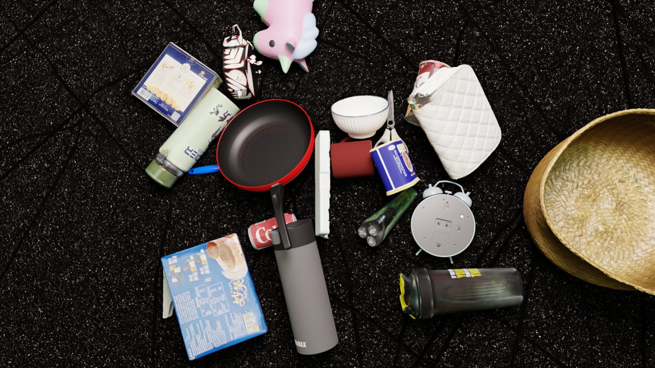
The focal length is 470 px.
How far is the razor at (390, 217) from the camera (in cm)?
94.0
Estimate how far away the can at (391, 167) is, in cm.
91.8
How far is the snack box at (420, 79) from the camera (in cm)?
96.7
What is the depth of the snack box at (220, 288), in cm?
93.2
